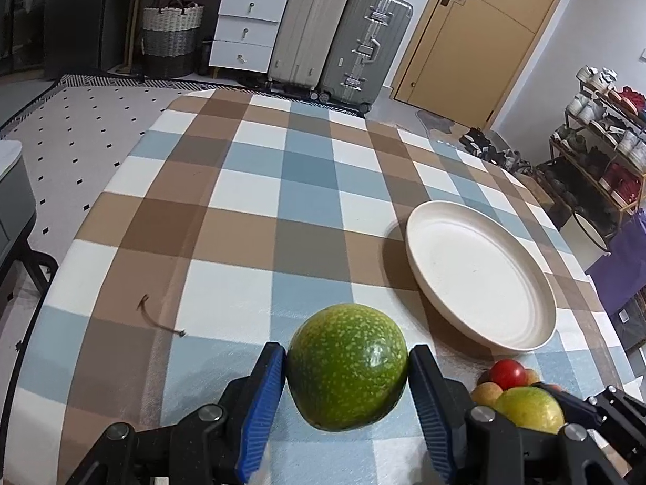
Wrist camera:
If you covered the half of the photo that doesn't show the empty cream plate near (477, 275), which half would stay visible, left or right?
right
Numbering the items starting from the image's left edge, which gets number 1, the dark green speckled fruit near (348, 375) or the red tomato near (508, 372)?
the dark green speckled fruit
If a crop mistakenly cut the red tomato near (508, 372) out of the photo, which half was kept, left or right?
left
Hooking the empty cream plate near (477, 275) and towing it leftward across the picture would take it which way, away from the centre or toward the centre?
toward the centre
